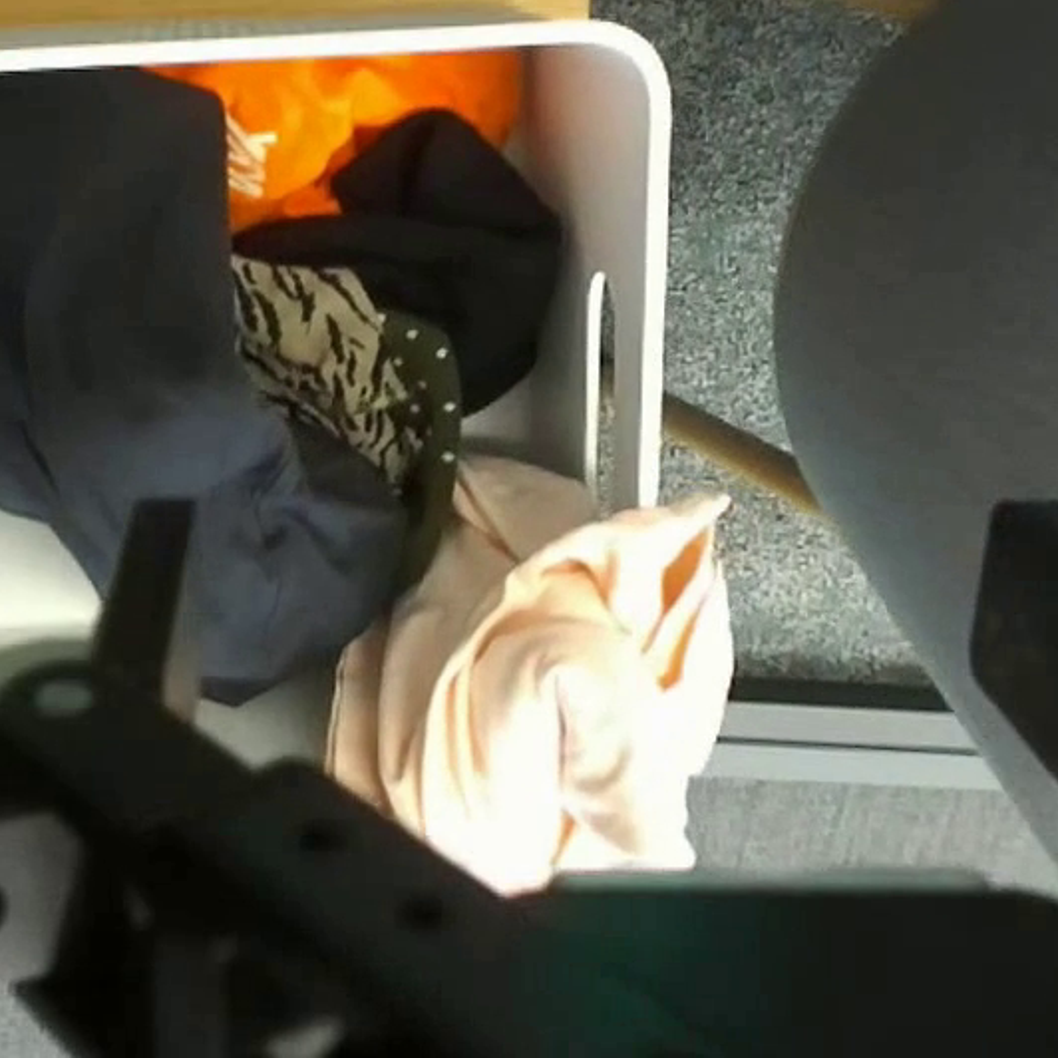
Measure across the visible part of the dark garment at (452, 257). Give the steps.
True size ~ 9.8 cm
Edge pixels: (334, 175), (544, 321)
Apparent size = sqrt((544 - 334)**2 + (321 - 175)**2) = 256 px
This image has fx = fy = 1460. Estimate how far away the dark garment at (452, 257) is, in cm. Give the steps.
Depth = focal length * true size / apparent size = 1460 * 9.8 / 256 = 55.9 cm
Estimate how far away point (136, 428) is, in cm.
42.5
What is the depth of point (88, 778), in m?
0.104
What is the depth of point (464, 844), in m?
0.514
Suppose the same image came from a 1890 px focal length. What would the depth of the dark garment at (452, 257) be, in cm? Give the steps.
Depth = focal length * true size / apparent size = 1890 * 9.8 / 256 = 72.4 cm
